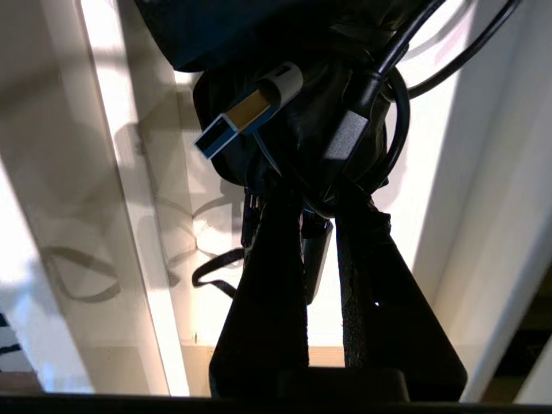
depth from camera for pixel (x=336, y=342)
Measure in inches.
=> The estimated depth of pixel (x=336, y=342) from the camera is 12.0 in.
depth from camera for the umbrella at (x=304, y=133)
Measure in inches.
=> The estimated depth of the umbrella at (x=304, y=133) from the camera is 5.0 in.
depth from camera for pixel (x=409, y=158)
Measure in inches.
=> The estimated depth of pixel (x=409, y=158) from the camera is 8.5 in.
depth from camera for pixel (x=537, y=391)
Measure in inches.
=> The estimated depth of pixel (x=537, y=391) from the camera is 6.0 in.
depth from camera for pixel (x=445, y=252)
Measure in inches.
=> The estimated depth of pixel (x=445, y=252) from the camera is 10.1 in.
